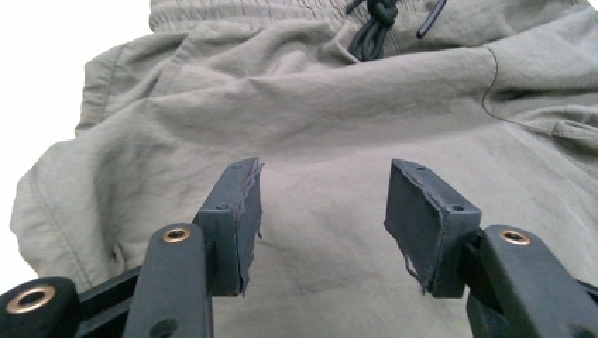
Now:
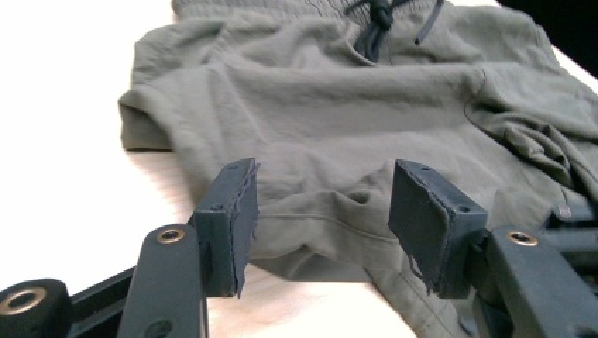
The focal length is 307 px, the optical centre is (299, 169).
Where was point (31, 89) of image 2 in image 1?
[62, 132]
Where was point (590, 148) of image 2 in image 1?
out of view
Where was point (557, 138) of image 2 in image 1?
out of view
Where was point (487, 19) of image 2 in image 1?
out of view
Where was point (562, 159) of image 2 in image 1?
out of view
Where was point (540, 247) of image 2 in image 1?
on the gripper
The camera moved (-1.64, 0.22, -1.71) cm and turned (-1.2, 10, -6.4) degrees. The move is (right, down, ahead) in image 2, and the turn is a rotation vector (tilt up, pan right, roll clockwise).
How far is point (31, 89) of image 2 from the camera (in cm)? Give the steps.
Match in image 1: (62, 132)
Lens distortion: small
Corrected for the turn = (62, 132) rotated by (1.2, -10, 6.4) degrees = (-32, 84)
Shift in x = -32 - 31 = -63 px
Pixels from centre = -32 - 299 = -331 px
Depth = (focal length × move right - pixels from centre × move ahead) / shift = (307 × (-1.64) - (-331) × (-1.71)) / (-63) = (-503.48 - 566.01) / (-63) = -1069.49 / (-63) = 17.0 cm
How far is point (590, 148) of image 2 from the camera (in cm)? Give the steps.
Match in image 1: out of view, so can't triangulate
Estimated depth ≈ 27.0 cm
